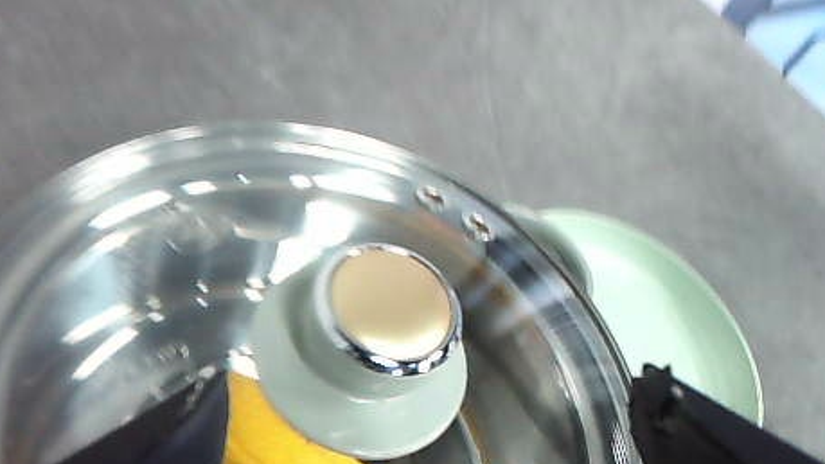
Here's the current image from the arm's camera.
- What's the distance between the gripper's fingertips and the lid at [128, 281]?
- Approx. 220 millimeters.
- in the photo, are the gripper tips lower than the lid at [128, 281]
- Yes.
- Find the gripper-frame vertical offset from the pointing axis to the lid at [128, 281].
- Down by 59 millimeters.
